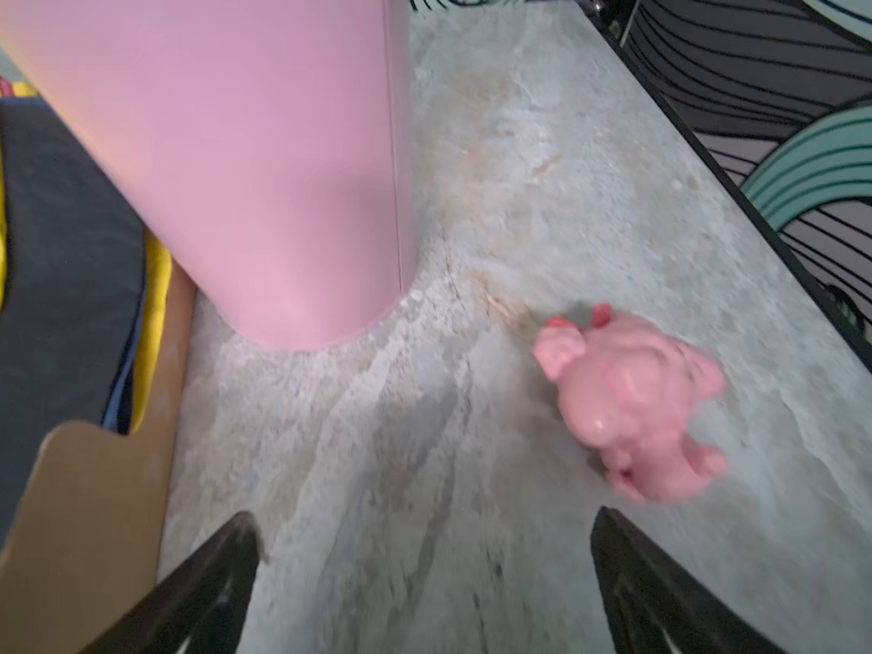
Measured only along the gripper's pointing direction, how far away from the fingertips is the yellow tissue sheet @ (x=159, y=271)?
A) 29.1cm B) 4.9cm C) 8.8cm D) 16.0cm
C
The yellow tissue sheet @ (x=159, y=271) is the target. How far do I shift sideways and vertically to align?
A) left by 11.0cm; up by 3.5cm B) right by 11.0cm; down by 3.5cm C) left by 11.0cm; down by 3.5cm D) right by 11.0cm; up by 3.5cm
A
